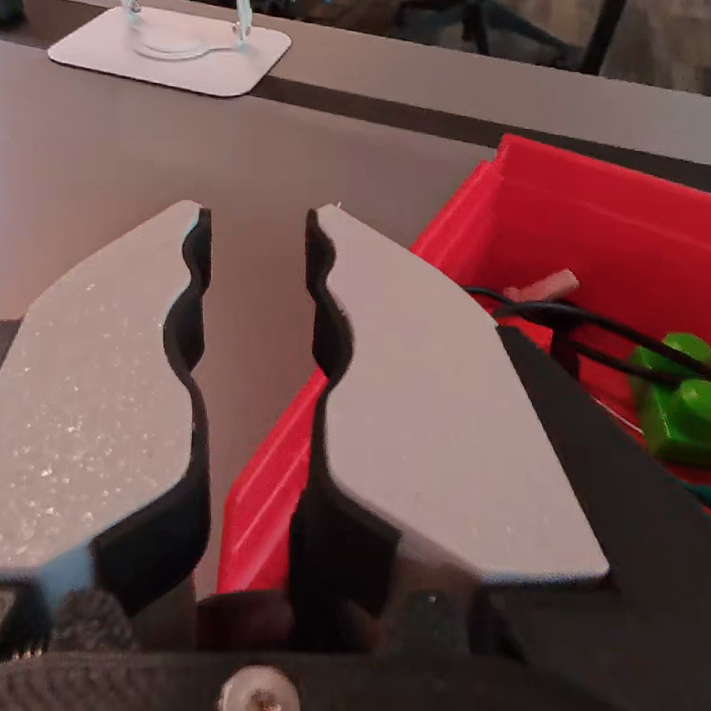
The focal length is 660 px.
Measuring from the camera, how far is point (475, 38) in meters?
2.162

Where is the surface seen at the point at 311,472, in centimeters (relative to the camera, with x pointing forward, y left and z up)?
(7.6, 0.6, -1.2)

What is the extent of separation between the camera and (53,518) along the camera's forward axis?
0.067 m

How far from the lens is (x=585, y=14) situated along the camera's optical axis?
2.699m

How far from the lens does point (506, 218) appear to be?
1.381 ft

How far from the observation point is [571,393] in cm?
9.0

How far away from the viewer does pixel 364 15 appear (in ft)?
8.179

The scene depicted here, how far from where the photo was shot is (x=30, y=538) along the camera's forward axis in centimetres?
6.5

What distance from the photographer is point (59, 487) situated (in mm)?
70

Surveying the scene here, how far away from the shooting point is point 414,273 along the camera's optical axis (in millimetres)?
107
